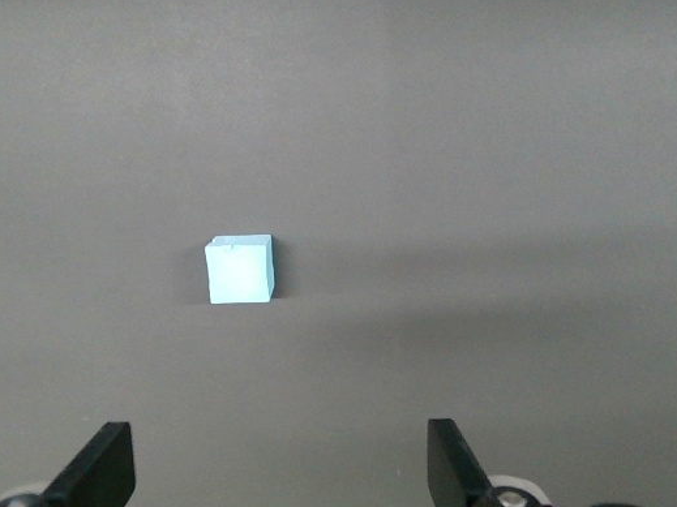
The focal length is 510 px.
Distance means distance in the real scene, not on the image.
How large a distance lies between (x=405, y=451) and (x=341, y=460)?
3.14 inches

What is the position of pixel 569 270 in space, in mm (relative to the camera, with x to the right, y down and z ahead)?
(258, 19, 575)

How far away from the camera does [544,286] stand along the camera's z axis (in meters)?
0.578

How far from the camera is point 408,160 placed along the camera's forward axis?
542 mm

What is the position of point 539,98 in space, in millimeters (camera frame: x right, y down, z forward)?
(207, -160, 532)

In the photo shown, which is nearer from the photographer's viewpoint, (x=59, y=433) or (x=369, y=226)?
(x=369, y=226)

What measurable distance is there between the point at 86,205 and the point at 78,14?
0.634ft

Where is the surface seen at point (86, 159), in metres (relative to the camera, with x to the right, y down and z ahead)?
(-0.270, -0.101, 0.530)

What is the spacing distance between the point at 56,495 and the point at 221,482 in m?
0.572

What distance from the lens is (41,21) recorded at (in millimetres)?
497

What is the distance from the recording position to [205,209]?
0.547 m

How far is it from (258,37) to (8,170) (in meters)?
0.306

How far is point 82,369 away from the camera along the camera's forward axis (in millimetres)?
585

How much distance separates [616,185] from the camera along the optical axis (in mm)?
555

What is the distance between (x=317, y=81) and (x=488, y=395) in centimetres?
40.9

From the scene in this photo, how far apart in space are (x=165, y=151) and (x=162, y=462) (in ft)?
1.251

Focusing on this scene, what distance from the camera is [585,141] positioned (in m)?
0.543

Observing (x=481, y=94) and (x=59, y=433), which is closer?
(x=481, y=94)

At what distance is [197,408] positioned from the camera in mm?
601

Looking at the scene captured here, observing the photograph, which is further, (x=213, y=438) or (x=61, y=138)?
(x=213, y=438)

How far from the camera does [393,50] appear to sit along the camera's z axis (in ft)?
1.693
